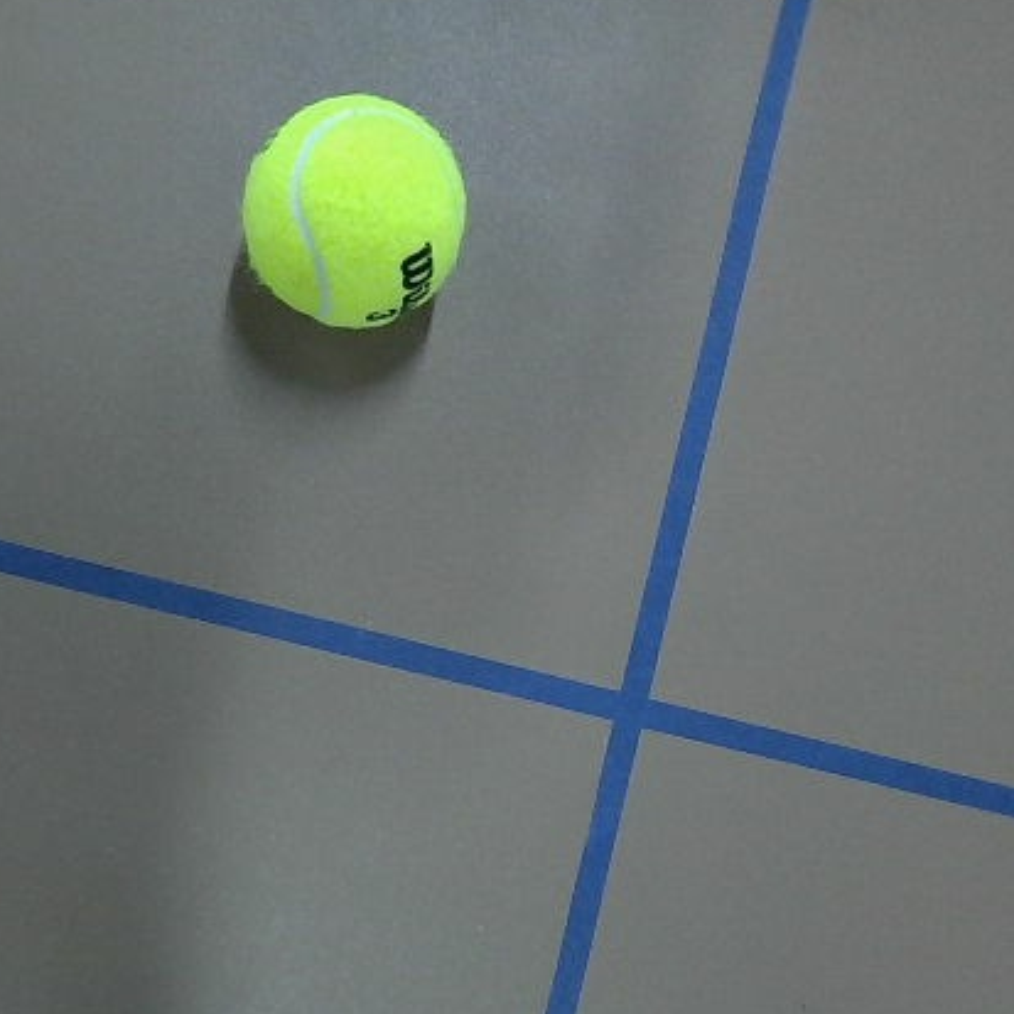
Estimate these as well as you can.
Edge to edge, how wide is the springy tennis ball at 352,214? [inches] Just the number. 2.5
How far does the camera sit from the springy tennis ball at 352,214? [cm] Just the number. 32.3
